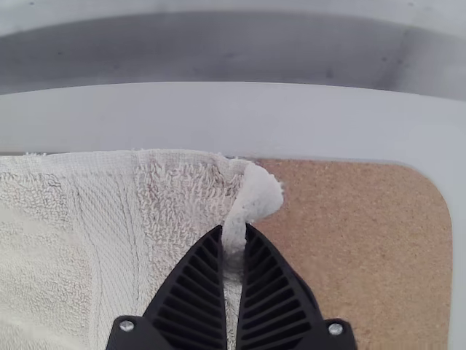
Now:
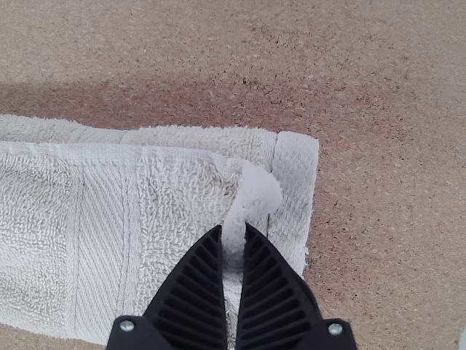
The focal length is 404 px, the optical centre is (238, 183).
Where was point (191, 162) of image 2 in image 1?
moved
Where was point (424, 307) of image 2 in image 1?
out of view
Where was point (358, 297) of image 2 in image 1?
out of view
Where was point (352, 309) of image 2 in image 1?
out of view
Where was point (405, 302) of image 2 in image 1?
out of view
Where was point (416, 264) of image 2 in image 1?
out of view
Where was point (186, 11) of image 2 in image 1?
hidden
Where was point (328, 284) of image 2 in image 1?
out of view
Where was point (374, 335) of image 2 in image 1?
out of view
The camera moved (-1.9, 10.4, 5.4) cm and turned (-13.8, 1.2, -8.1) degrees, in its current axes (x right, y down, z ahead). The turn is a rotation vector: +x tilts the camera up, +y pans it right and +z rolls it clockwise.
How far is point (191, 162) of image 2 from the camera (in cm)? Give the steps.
In image 1: it moved, so can't triangulate
Estimated depth ≈ 14.5 cm
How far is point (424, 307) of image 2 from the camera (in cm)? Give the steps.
In image 1: out of view, so can't triangulate
Estimated depth ≈ 15.8 cm
